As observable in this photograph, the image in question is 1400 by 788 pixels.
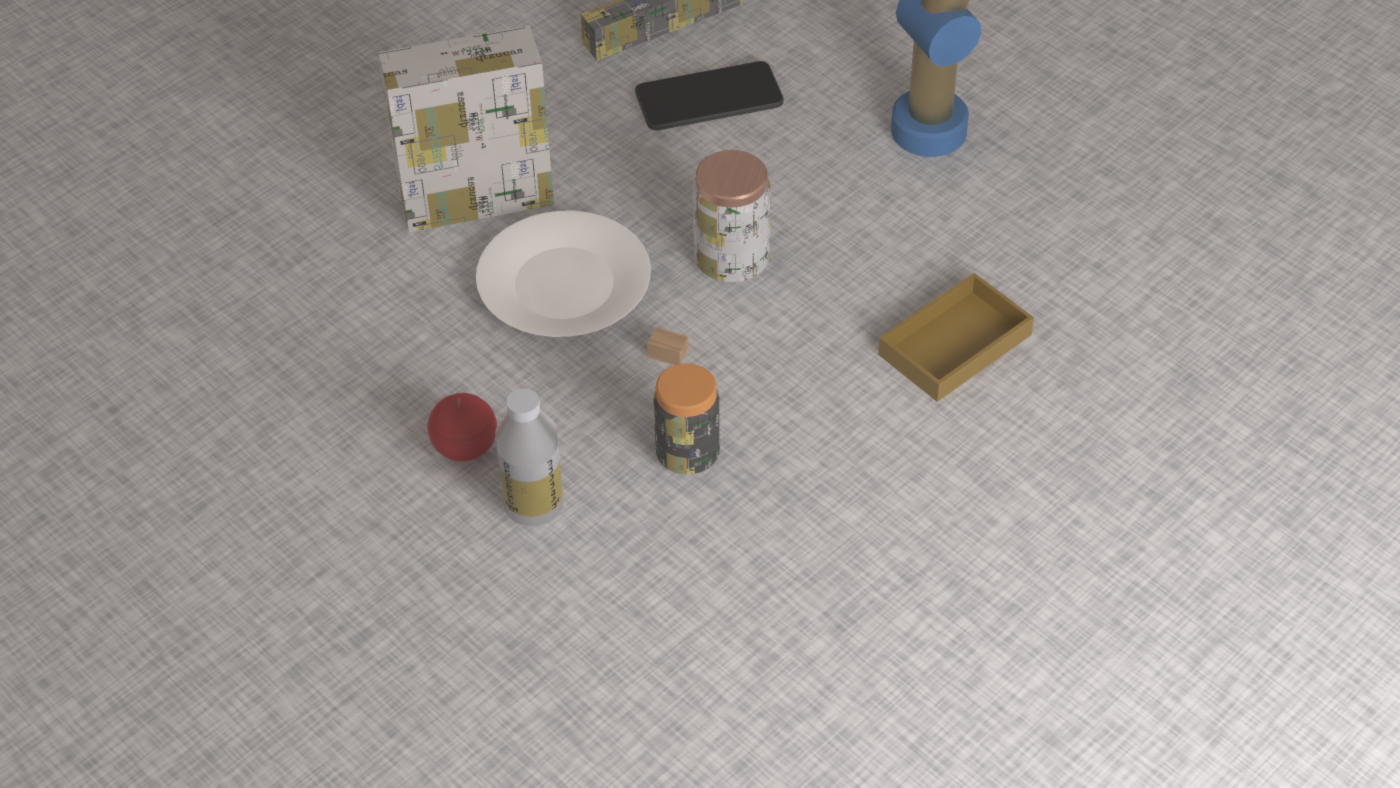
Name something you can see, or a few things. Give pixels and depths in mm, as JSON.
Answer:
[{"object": "plate", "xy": [563, 273], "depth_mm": 2380}, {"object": "phone", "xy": [708, 95], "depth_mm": 2554}]

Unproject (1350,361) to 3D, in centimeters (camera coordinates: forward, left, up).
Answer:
(229.2, -65.9, 3.3)

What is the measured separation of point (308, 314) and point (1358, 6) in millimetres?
1274

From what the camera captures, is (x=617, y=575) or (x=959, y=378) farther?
(x=959, y=378)

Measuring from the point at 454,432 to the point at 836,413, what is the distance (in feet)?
1.250

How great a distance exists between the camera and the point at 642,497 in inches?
86.14

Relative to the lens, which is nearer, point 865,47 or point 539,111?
point 539,111

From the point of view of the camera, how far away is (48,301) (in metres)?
2.367

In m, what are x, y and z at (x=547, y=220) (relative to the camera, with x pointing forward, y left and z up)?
(2.414, 0.163, 0.185)

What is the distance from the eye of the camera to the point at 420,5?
267.6 centimetres

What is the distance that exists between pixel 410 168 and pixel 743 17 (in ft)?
1.655

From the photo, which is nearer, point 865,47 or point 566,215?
point 566,215

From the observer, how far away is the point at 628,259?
2380 millimetres

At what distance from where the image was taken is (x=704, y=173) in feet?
7.554

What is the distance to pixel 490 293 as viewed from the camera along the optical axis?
2346 millimetres

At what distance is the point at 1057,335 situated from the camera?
232.0cm

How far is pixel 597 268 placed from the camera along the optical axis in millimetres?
2384

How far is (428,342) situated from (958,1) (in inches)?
25.75
